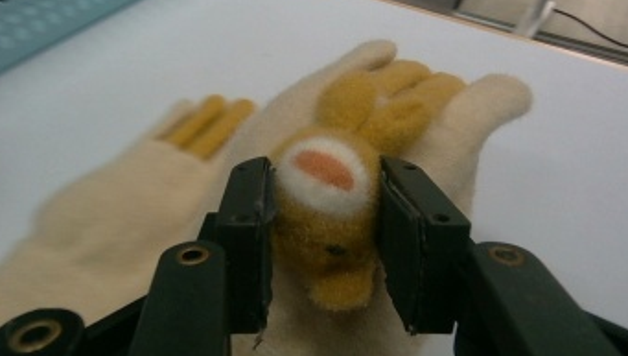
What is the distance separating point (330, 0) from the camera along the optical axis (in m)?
0.39

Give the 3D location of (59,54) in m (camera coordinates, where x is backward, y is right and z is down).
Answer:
(-0.332, -0.222, -0.108)

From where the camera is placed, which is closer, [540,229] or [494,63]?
[540,229]

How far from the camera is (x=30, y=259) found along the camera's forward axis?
21.2cm

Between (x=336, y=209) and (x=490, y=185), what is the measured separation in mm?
185

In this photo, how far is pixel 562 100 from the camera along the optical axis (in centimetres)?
30.4

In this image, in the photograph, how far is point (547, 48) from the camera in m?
0.34

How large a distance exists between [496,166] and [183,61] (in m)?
0.25

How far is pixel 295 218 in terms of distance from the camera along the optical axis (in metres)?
0.10

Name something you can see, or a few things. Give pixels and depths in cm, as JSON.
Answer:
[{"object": "cream glove", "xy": [452, 137], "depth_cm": 13.2}]

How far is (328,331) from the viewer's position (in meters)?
0.12

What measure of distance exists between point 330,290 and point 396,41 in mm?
291

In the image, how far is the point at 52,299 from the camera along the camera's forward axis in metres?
0.20

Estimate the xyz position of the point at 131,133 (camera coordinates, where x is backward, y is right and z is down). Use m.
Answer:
(-0.273, -0.129, -0.031)

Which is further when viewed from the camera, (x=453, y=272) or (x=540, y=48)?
(x=540, y=48)

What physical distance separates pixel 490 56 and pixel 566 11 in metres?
1.72

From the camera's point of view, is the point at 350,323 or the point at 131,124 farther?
the point at 131,124

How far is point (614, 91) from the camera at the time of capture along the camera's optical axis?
312mm
